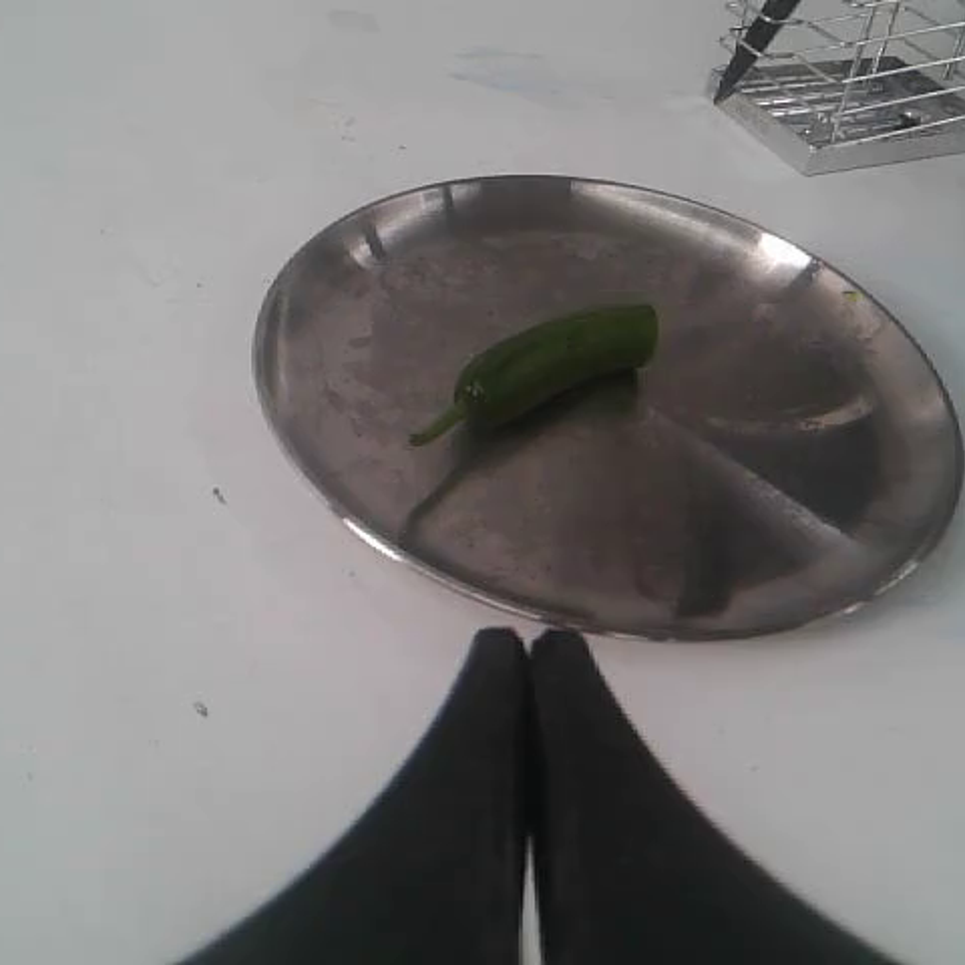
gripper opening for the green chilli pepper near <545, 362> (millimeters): 27
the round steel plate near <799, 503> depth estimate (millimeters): 333
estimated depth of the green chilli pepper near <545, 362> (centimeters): 34.0
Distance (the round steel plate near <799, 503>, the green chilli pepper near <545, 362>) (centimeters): 9.8
